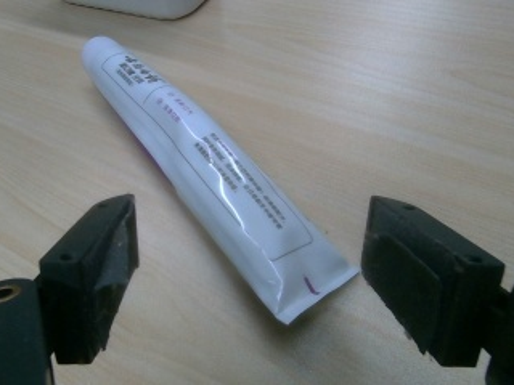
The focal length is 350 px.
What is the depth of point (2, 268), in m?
0.159
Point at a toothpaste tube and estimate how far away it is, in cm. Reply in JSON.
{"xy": [293, 268], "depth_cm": 12.0}
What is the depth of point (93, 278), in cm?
6.9
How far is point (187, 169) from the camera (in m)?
0.143
